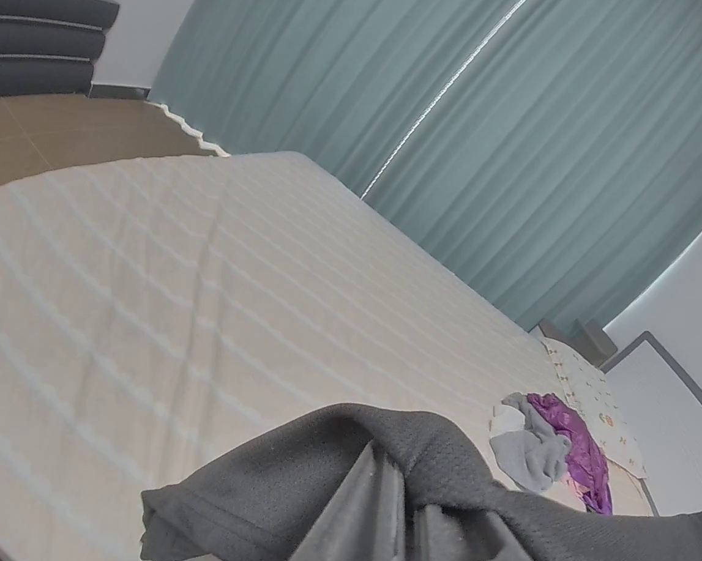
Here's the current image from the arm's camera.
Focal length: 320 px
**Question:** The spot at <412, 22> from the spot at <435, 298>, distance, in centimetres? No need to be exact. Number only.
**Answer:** 138

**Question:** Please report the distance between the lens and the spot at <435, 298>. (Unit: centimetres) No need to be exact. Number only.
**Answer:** 106

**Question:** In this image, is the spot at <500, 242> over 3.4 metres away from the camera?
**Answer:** No

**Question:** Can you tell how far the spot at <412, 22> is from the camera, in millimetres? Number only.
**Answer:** 1288

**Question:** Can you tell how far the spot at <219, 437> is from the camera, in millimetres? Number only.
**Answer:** 355

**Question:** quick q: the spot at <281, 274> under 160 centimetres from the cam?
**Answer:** Yes

